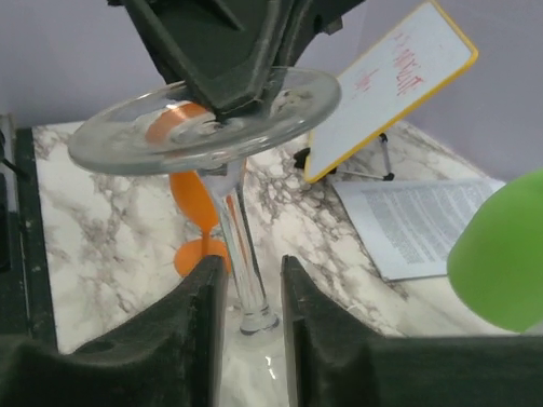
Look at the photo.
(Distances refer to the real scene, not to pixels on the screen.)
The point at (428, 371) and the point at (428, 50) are 657 mm apart.
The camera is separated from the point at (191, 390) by 89 mm.
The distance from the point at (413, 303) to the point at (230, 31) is 448 mm.
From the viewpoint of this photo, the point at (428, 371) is 31 mm away.
